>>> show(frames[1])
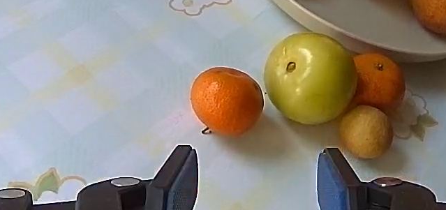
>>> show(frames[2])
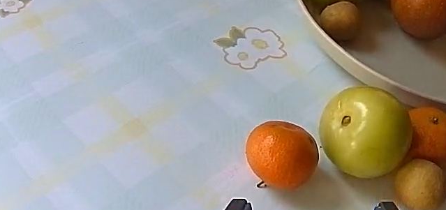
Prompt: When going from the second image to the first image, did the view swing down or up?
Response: down

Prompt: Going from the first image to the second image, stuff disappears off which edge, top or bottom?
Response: bottom

